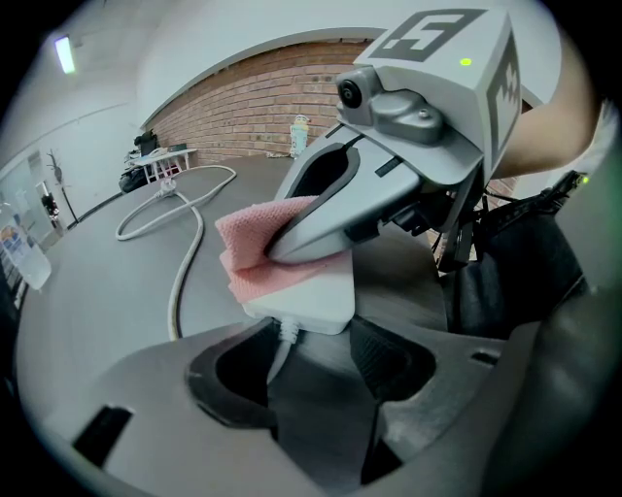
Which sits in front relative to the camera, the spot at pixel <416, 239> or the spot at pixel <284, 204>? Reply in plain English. Of the spot at pixel <416, 239> and the spot at pixel <284, 204>, nearest the camera position is the spot at pixel <284, 204>.
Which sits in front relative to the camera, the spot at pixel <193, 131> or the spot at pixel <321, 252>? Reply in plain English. Of the spot at pixel <193, 131> and the spot at pixel <321, 252>, nearest the camera position is the spot at pixel <321, 252>.
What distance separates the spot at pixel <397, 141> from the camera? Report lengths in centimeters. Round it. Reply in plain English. The spot at pixel <397, 141> sits 7cm from the camera.
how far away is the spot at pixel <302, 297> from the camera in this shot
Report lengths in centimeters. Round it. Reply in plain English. From the look of it, the spot at pixel <302, 297> is 10cm from the camera.
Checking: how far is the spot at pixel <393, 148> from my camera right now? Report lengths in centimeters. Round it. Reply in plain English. Seen from the camera, the spot at pixel <393, 148> lies at a depth of 8cm.
